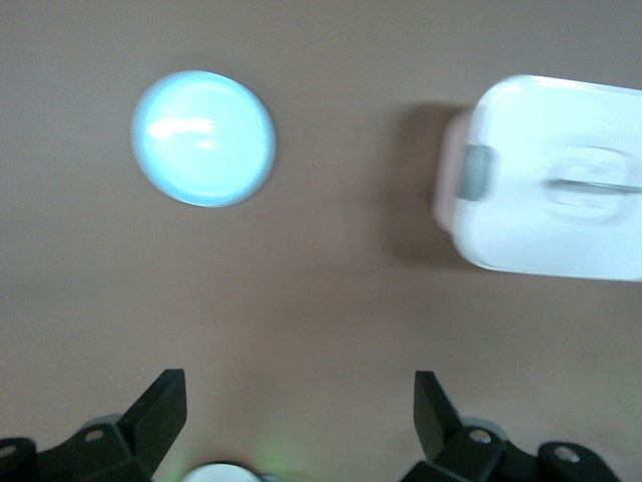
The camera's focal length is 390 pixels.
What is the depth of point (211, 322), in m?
0.63
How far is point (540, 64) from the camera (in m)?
0.59
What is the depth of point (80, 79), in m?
0.53
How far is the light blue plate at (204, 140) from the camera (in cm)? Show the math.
True size ≈ 20.3 cm
Edges: (133, 115), (271, 162)
Size in pixels = √((271 − 133)² + (162 − 115)²) = 146 px
Distance = focal length × true size / size in pixels = 390 × 20.3 / 146 = 54.2 cm
